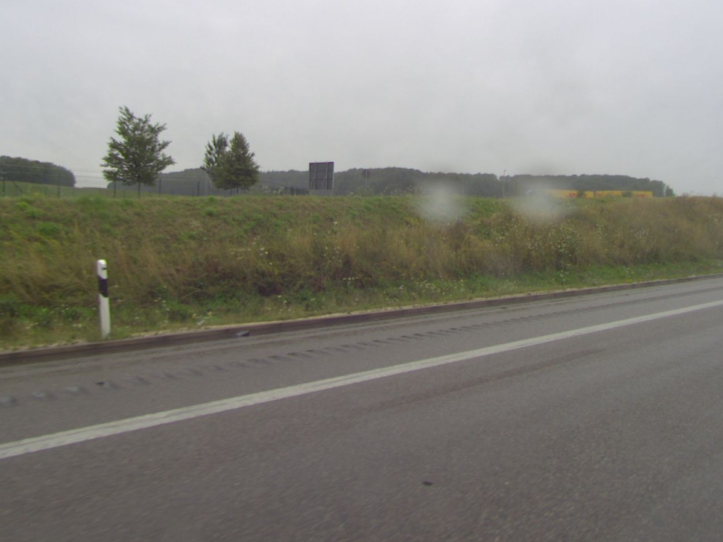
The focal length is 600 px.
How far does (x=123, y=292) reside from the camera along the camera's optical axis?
1091 cm

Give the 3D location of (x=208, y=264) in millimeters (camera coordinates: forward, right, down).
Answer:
(12474, -3252, -138)

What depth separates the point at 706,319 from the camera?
37.5 feet

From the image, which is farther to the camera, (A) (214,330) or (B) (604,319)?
(B) (604,319)

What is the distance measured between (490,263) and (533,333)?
10.2 meters

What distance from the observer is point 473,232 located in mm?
20715

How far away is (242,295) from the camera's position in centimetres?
1261

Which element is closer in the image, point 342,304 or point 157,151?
point 342,304

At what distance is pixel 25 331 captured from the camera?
8.97 meters

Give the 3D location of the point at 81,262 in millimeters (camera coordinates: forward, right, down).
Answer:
(10916, -5267, -148)

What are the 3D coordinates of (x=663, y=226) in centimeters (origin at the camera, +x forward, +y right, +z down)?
(3423, 1662, -237)

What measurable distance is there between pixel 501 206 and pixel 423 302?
1134 centimetres

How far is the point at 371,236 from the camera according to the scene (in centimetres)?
1674

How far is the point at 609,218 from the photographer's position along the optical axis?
95.9 ft

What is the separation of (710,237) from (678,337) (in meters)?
33.1

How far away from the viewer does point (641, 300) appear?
48.2 ft

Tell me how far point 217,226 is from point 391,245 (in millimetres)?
4951

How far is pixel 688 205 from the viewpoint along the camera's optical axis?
43.5 metres

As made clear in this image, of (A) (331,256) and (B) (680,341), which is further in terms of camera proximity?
(A) (331,256)

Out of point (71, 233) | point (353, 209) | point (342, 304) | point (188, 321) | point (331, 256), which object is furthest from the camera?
point (353, 209)

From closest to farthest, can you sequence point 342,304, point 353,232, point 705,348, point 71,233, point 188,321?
point 705,348 < point 188,321 < point 71,233 < point 342,304 < point 353,232

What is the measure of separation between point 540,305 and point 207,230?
7706mm

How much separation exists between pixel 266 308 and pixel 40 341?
4.82 metres
